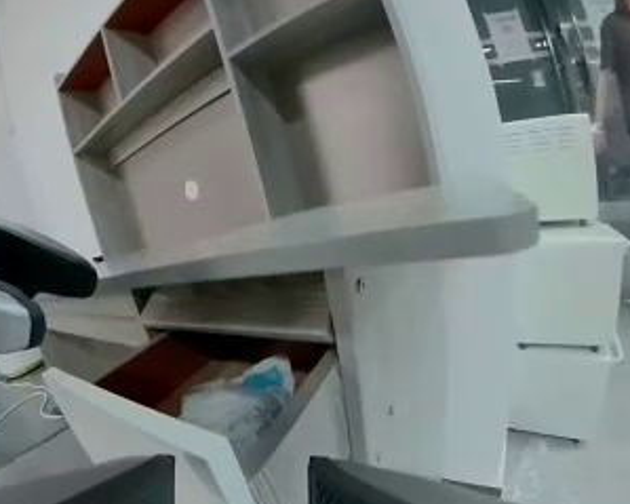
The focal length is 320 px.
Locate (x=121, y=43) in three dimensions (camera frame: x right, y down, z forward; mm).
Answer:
(-419, -511, 606)

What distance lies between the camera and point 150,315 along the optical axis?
26.4cm

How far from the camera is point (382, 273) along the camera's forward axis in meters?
0.220

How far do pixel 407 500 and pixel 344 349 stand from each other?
0.109 m

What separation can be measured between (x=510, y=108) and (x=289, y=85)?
25.56 inches

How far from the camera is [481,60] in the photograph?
1.411 feet

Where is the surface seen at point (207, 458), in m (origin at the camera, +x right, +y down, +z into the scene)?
(-0.032, 0.066, 0.084)

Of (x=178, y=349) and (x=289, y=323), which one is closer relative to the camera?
(x=289, y=323)

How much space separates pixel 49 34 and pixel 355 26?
4.103 feet

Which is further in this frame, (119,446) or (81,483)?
(119,446)

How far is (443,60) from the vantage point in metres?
0.452

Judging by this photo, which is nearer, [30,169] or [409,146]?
[409,146]

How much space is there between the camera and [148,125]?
733 mm

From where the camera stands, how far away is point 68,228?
1117 millimetres

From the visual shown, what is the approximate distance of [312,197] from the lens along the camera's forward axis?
1.976ft

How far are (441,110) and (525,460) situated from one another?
824 millimetres

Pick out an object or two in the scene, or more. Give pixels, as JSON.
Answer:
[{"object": "white cabinet", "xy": [559, 315]}]

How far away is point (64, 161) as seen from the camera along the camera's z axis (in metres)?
1.010
